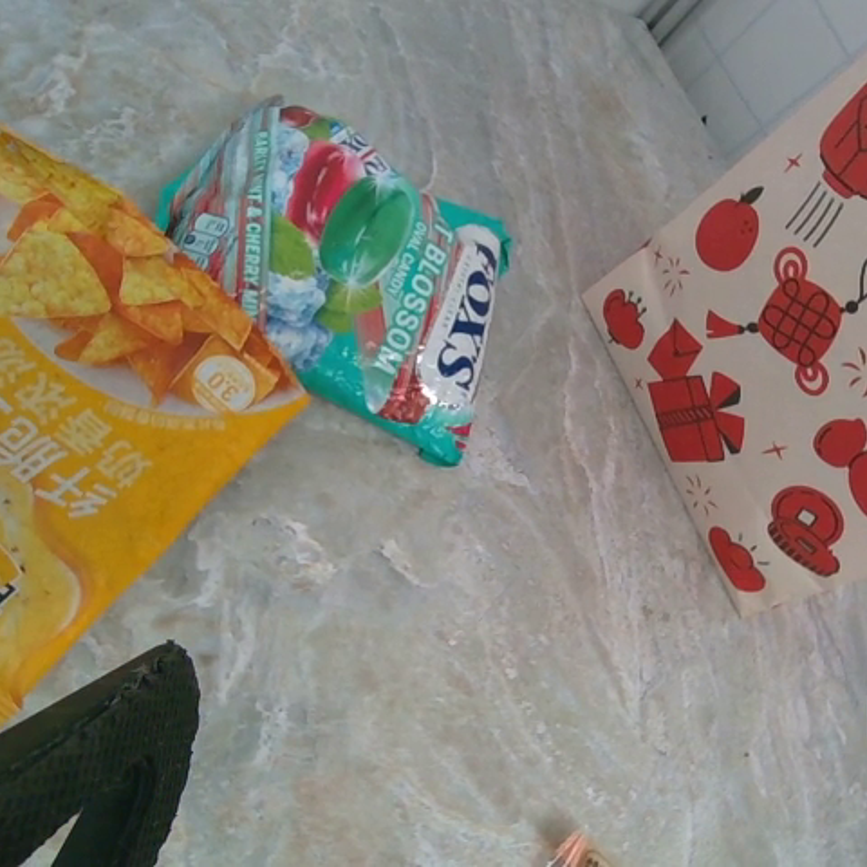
Question: Tell me how long the teal packet at (369, 275) is, end to end. (Unit: centimeters) Roughly is fine. Just the number.
Answer: 14

Question: Identify the one closer to the camera: the teal packet at (369, 275) or the yellow-orange chip packet at (116, 387).
Answer: yellow-orange chip packet

